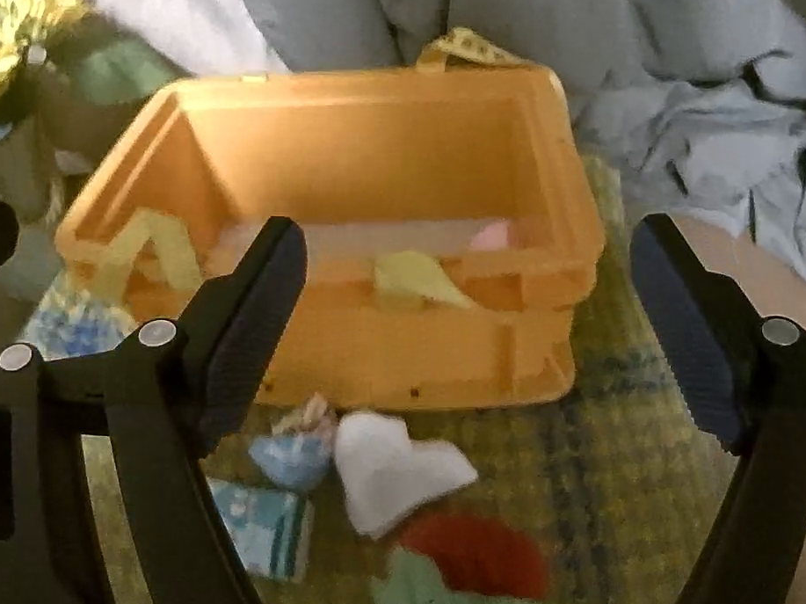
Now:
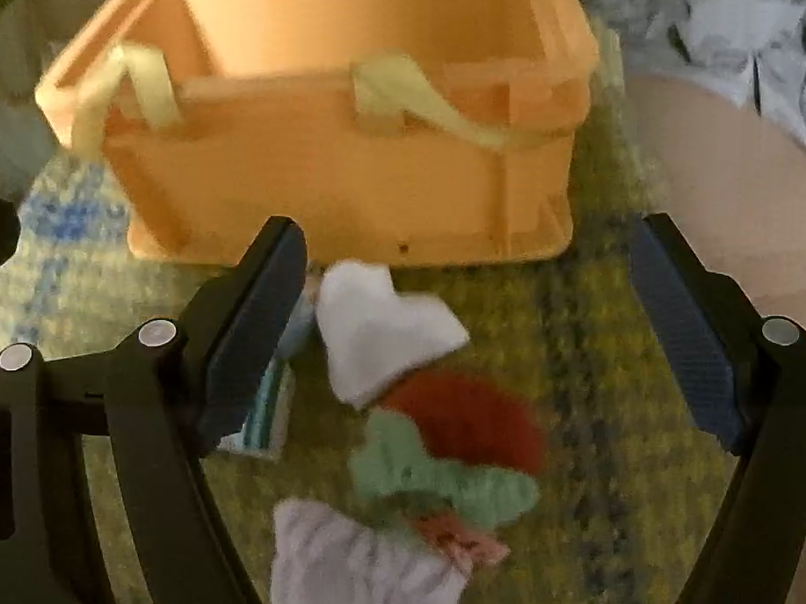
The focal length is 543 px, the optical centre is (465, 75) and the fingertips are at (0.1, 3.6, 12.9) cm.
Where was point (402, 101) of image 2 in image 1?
[419, 289]
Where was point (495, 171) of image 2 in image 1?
[503, 331]
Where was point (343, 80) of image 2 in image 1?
[363, 270]
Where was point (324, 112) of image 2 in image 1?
[344, 293]
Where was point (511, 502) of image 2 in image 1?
out of view
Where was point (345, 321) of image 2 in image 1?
[362, 465]
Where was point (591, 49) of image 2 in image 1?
[595, 227]
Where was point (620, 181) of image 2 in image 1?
[621, 324]
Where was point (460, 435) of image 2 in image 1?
[474, 570]
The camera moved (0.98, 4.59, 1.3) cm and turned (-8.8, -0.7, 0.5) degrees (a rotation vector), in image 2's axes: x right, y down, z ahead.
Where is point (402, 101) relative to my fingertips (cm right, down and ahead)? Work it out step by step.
Match in image 1: (419, 289)
Lens distortion: too large to triangulate
Estimated depth ≈ 21.2 cm
Right of the camera = (x − centre x) × depth ÷ focal length = (402 − 465) × 21.2 ÷ 543 = -2.5 cm
Down from the camera = (y − centre y) × depth ÷ focal length = (101 − 75) × 21.2 ÷ 543 = 1.0 cm
From the fingertips = (right, down, depth) − fingertips = (-2.5, 1.0, 21.2) − (0.1, 3.6, 12.9) = (-2.6, -2.6, 8.3) cm
Is that point where the fingertips would close? no
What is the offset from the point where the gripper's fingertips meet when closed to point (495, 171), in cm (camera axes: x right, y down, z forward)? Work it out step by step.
Match in image 1: (503, 331)
Lens distortion: too large to triangulate
Estimated depth ≈ 27.1 cm
Right of the camera = (x − centre x) × depth ÷ focal length = (495 − 465) × 27.1 ÷ 543 = 1.5 cm
Down from the camera = (y − centre y) × depth ÷ focal length = (171 − 75) × 27.1 ÷ 543 = 4.8 cm
From the fingertips = (right, down, depth) − fingertips = (1.5, 4.8, 27.1) − (0.1, 3.6, 12.9) = (1.4, 1.2, 14.2) cm
Is that point where the fingertips would close? no
